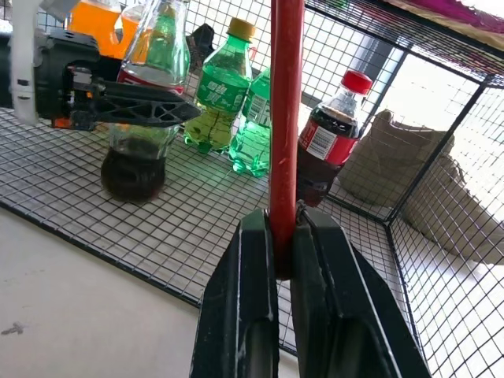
(1) To put the red cap located at (354, 80) at the image centre by turning the camera, should the camera turn right or left? Format: JSON
Solution: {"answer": "right"}
(2) Is the red cap located at (354, 80) most distant from the right or left edge of the photo? Format: JSON
Solution: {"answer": "left"}
